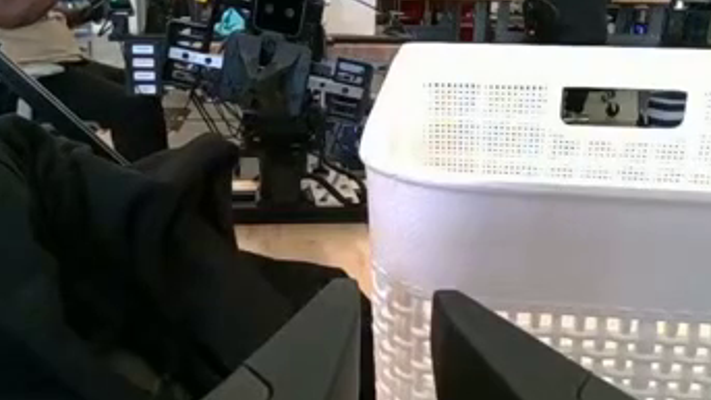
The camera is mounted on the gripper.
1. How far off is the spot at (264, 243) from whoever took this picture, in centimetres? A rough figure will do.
71
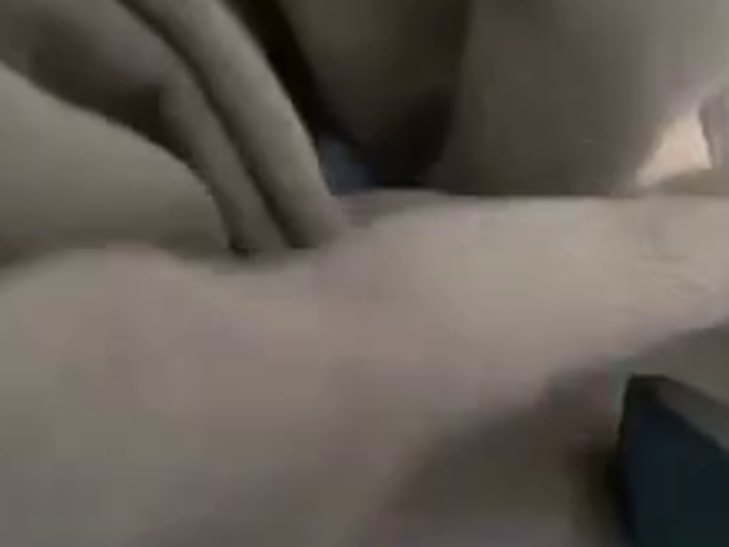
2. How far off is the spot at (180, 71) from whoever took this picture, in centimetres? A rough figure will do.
9
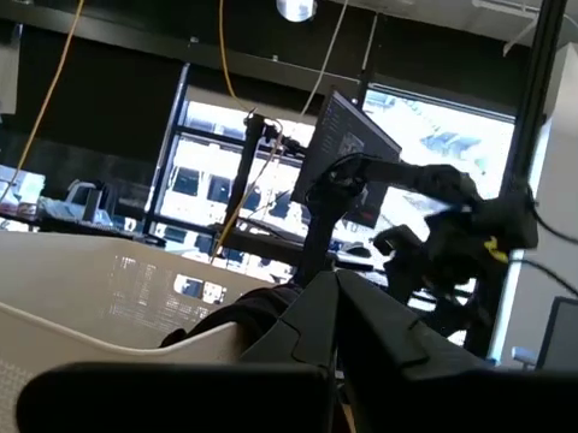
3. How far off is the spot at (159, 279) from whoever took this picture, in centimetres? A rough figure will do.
50
